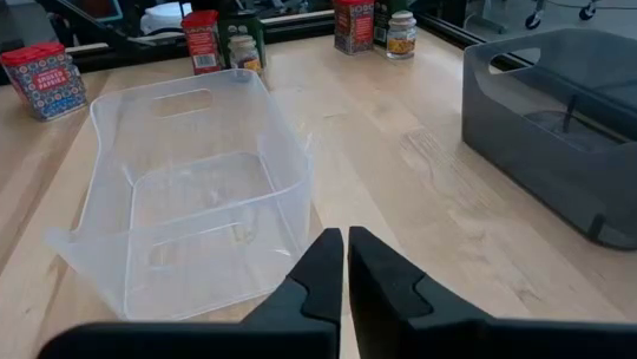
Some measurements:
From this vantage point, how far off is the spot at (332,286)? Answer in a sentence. The scene depth at the spot at (332,286) is 2.7 inches.
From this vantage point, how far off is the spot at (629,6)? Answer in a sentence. The scene depth at the spot at (629,6) is 142.4 inches.
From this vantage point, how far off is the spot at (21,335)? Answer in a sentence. The scene depth at the spot at (21,335) is 8.9 inches.
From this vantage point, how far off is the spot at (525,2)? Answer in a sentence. The scene depth at the spot at (525,2) is 157.1 inches.
